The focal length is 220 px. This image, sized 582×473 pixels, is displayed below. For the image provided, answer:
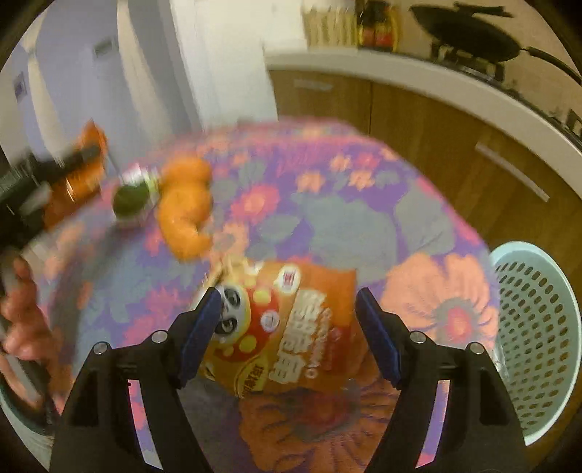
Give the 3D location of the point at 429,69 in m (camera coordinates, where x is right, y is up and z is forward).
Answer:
(0.209, 0.250, 0.214)

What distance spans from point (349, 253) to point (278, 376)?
94 millimetres

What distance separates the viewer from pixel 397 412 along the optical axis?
0.04m

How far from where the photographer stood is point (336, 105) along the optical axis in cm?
45.2

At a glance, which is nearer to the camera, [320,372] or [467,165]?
[320,372]

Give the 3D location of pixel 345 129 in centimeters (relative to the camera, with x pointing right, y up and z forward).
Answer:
(7.6, 14.9, 28.1)

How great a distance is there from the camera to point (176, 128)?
810mm

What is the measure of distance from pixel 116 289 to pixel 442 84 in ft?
1.56

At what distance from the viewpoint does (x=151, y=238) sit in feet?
0.64

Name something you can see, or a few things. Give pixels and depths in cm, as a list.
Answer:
- panda snack bag (287,327): 12.1 cm

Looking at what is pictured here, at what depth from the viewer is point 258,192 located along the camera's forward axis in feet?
0.70

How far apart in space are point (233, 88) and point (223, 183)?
51.5cm

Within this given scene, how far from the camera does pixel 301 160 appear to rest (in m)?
0.24

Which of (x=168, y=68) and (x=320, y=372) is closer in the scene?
(x=320, y=372)

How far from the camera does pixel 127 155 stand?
1.28 metres

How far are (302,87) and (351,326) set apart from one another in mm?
595

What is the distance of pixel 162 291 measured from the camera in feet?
0.50

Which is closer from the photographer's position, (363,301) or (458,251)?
(363,301)
